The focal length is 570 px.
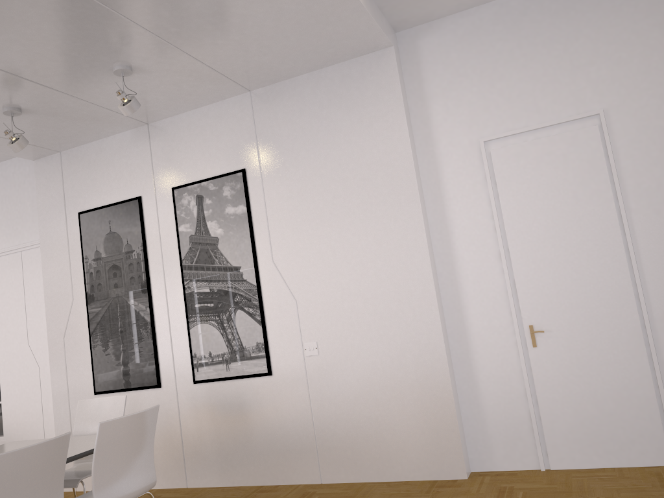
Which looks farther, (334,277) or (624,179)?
(334,277)

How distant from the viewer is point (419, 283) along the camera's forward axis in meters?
4.36

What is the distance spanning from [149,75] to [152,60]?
25 centimetres

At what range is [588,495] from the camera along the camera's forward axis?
11.4 ft

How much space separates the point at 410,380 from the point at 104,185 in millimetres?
3460

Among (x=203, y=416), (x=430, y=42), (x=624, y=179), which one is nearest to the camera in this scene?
(x=624, y=179)

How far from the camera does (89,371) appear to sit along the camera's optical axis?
5513mm

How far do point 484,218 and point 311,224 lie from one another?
4.52ft

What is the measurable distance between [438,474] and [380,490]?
0.44m

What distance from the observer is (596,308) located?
401 cm

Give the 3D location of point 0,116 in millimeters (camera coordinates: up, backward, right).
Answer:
(1005, -4794, -2766)

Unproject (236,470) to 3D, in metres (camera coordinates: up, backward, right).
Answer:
(-1.97, -4.84, -0.81)

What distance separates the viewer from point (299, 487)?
4.52 m

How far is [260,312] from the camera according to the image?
15.9ft

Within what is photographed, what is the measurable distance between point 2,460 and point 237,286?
8.55 ft

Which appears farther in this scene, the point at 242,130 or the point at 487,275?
the point at 242,130

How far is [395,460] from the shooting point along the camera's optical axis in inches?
171

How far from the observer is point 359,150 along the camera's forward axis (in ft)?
15.1

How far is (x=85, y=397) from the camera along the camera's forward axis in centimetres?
551

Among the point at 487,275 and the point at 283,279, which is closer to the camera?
the point at 487,275

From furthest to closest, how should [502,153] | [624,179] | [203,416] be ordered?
[203,416] > [502,153] > [624,179]

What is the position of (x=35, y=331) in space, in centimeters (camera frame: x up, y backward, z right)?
(-100, -604, -312)

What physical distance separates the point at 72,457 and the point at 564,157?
148 inches
